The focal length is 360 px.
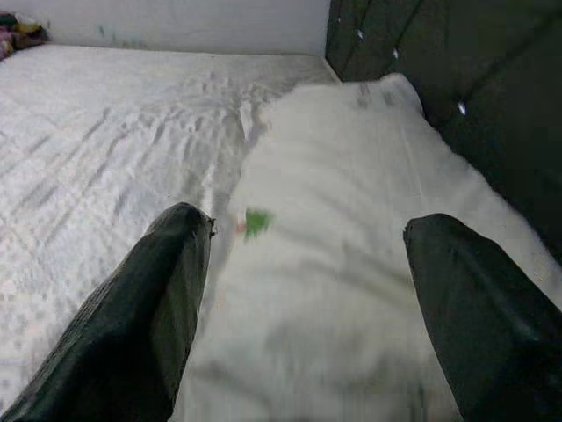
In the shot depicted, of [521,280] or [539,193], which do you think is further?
[539,193]

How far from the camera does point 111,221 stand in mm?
541

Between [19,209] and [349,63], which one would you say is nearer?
[19,209]

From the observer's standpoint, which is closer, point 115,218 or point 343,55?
point 115,218

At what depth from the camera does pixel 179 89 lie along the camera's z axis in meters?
1.014

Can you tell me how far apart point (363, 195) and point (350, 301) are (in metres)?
0.110

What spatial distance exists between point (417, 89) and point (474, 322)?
0.659 metres

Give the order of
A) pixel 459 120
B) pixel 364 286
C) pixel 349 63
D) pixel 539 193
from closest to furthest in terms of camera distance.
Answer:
pixel 364 286, pixel 539 193, pixel 459 120, pixel 349 63

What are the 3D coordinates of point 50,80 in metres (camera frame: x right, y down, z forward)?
(-0.669, -0.361, 1.011)

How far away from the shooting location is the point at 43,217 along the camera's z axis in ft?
1.762

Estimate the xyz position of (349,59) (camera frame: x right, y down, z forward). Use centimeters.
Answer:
(19.5, -43.9, 105.7)

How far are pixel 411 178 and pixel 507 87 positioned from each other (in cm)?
19.5

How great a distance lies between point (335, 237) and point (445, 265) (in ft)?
0.778

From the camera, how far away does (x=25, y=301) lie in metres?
0.417

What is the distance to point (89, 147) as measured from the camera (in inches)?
28.25

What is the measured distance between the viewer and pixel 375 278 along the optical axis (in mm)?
286

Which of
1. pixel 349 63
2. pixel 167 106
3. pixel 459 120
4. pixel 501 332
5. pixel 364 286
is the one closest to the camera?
pixel 501 332

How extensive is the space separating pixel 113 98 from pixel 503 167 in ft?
2.966

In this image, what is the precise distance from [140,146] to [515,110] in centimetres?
65.3

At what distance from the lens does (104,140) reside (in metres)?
0.745

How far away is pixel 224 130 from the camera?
81.7cm

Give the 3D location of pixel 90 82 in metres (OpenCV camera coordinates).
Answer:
(-0.556, -0.358, 1.017)

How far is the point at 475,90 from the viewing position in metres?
0.490
